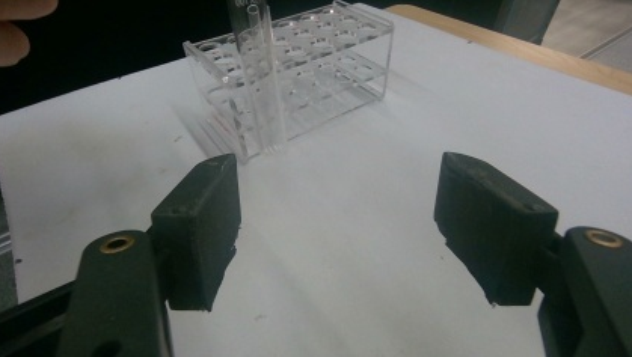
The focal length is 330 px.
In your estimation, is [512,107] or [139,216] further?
[512,107]

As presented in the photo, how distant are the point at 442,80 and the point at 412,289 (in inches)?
9.66

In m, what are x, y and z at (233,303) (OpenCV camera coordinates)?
(-0.047, 0.071, 0.184)

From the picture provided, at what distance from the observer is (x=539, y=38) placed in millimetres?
1702

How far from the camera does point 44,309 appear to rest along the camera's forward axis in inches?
2.45

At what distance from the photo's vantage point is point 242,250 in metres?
0.208

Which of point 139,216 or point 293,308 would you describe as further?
point 139,216

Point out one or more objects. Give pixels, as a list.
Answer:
- clear plastic rack (326,65)

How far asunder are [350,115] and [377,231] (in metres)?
0.131

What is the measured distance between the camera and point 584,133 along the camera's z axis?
0.913 ft

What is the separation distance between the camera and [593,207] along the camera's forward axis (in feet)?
0.732

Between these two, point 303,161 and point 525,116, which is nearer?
point 303,161

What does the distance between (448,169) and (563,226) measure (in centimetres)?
17.5

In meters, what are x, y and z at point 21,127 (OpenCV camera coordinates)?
(-0.281, -0.049, 0.310)

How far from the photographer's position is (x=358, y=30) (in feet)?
0.894

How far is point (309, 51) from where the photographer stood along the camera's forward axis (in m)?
0.253

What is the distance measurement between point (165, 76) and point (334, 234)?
11.35 inches

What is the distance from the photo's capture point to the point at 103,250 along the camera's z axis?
6.6 centimetres
